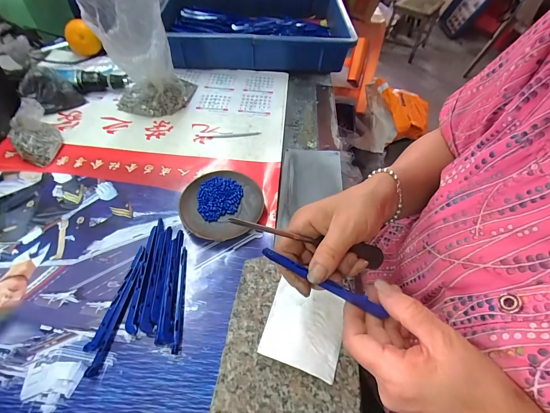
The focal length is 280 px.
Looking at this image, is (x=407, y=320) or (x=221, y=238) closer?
(x=407, y=320)

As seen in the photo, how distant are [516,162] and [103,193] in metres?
0.478

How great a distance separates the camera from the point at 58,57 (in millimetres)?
629

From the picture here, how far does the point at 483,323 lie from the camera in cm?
21.6

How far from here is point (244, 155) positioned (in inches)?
18.21

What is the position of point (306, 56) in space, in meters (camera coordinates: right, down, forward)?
(0.067, -0.316, 0.582)

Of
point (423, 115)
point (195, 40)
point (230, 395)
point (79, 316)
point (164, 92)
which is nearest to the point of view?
point (230, 395)

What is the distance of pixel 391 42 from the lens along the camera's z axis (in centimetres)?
219.2

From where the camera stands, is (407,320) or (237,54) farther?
(237,54)

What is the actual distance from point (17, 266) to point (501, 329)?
0.494 meters

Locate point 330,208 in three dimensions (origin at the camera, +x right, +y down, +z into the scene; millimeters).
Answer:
(50, 1, 254)

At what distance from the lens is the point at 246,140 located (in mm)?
485

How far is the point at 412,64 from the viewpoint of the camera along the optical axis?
2121 mm

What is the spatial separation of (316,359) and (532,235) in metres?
0.203

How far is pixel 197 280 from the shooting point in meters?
0.338

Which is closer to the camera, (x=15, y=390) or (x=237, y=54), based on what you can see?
(x=15, y=390)

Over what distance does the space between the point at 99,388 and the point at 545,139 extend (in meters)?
0.434

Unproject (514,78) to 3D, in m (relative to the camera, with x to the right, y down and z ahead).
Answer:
(0.198, -0.106, 0.231)

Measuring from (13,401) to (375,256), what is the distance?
1.232ft

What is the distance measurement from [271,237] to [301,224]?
12.1cm

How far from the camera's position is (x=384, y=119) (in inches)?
56.02

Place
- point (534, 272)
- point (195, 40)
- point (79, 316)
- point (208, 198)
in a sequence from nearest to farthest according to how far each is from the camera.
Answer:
point (534, 272) < point (79, 316) < point (208, 198) < point (195, 40)

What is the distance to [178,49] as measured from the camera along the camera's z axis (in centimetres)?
56.2
